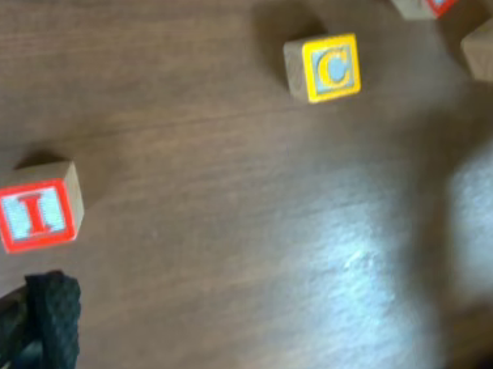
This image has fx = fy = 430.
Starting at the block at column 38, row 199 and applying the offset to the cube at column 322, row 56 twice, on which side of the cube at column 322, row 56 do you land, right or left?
right
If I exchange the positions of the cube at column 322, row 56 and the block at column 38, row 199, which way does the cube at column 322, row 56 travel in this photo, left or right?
left
